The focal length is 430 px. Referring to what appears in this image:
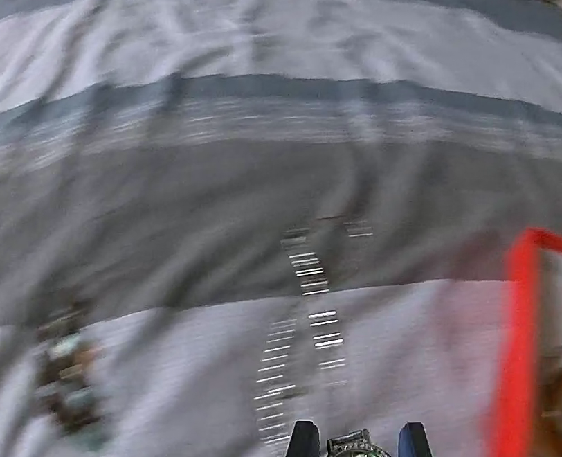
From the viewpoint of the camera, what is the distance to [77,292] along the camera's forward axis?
0.841 ft

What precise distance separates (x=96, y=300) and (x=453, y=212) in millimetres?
273

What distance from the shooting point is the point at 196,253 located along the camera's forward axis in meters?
0.280

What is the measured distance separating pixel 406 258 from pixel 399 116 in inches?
7.06

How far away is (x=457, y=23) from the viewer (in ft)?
2.067

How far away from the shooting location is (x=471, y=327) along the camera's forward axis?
0.856 feet

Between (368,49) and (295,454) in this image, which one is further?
(368,49)

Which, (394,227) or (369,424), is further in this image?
(394,227)

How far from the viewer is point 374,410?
223 mm

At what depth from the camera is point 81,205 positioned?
0.989 feet

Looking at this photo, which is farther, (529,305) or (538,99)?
(538,99)

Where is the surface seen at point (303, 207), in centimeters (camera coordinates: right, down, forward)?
(1.6, -1.6, 31.4)

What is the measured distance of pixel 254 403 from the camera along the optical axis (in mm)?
220

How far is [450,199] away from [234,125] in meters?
0.195

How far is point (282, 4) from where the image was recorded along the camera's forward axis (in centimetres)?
58.4

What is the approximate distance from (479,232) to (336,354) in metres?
0.162

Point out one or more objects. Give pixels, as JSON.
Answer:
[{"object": "blurred beaded bracelet", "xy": [69, 380]}, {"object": "silver bead necklace", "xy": [327, 329]}]

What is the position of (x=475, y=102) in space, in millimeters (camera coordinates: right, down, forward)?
(216, -157, 449)
